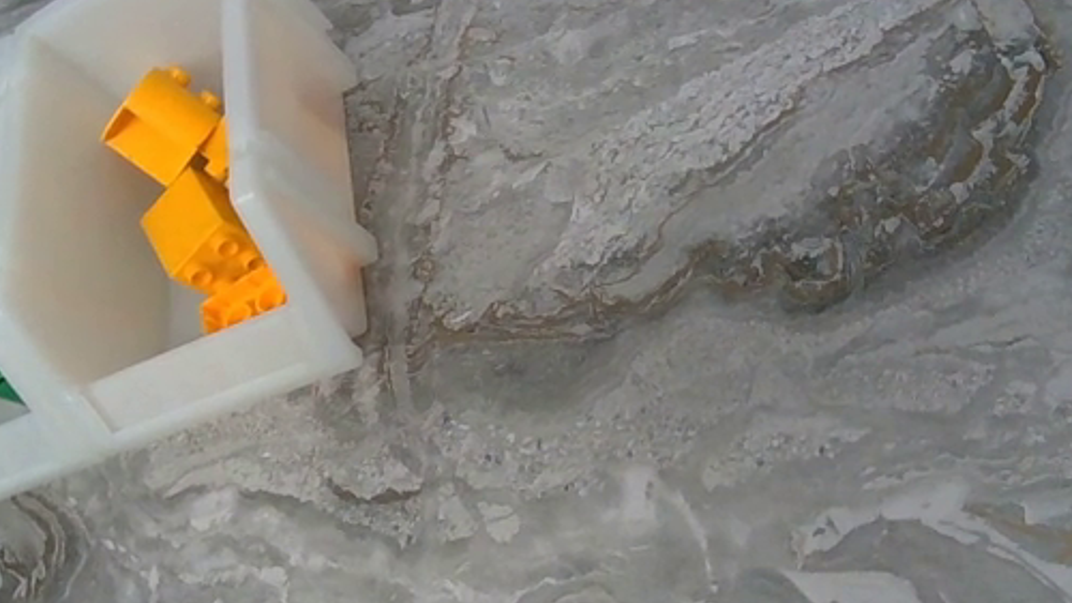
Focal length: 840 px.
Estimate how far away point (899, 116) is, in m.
0.255
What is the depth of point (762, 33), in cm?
28.4
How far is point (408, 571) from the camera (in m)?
0.281
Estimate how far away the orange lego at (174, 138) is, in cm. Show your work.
Real size ≈ 4.3 cm
Opposite edges: (148, 175), (209, 92)
Size in pixels = √((209 - 148)² + (175 - 92)²) = 103 px
Depth = focal length × real size / size in pixels = 840 × 4.3 / 103 = 35.1 cm
